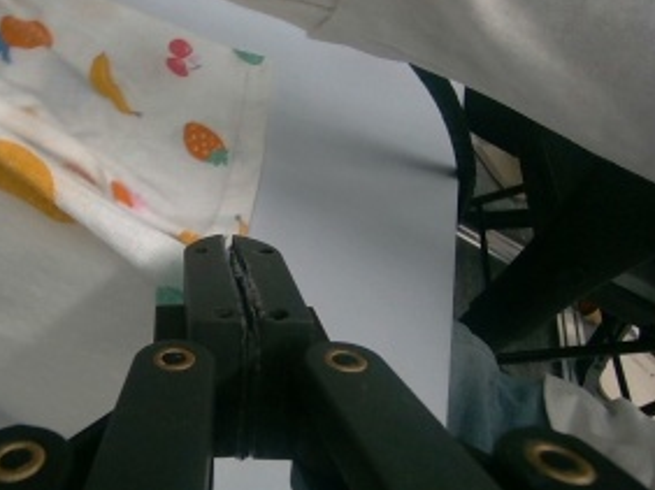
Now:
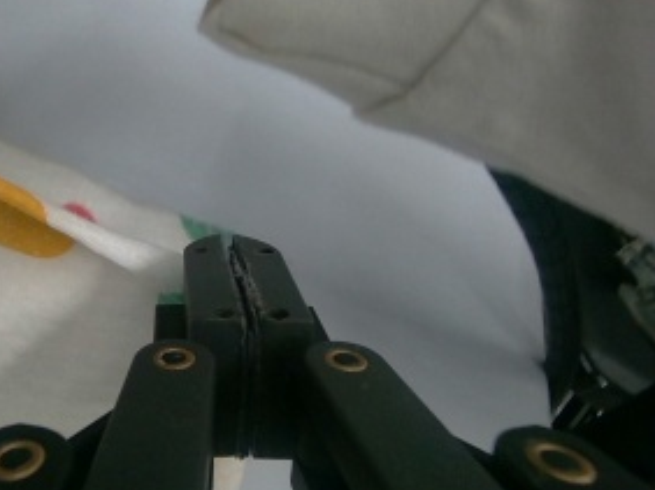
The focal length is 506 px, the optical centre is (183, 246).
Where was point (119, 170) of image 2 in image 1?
[200, 23]
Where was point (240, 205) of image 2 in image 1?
[267, 43]
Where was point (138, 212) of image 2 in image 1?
[213, 41]
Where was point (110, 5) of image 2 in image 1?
out of view
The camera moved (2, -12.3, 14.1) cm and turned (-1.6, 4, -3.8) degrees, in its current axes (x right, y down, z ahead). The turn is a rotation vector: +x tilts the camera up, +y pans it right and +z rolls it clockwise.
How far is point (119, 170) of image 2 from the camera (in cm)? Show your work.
In image 1: (200, 23)
Lens distortion: small
With the camera's turn undone = (200, 23) rotated by (1.6, -4, 3.8) degrees = (180, 7)
Disparity in y = 7 − 170 = -163 px
Pixels from centre = 7 − 246 = -239 px
Depth = (focal length × move down − pixels from centre × move ahead) / disparity = (506 × (-12.3) − (-239) × 14.1) / (-163) = (-6223.8 − (-3369.9)) / (-163) = -2853.9 / (-163) = 17.5 cm
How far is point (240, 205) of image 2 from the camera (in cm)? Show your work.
In image 1: (267, 43)
Lens distortion: small
With the camera's turn undone = (267, 43) rotated by (1.6, -4, 3.8) degrees = (246, 33)
Disparity in y = 33 − 205 = -172 px
Pixels from centre = 33 − 246 = -213 px
Depth = (focal length × move down − pixels from centre × move ahead) / disparity = (506 × (-12.3) − (-213) × 14.1) / (-172) = (-6223.8 − (-3003.3)) / (-172) = -3220.5 / (-172) = 18.7 cm
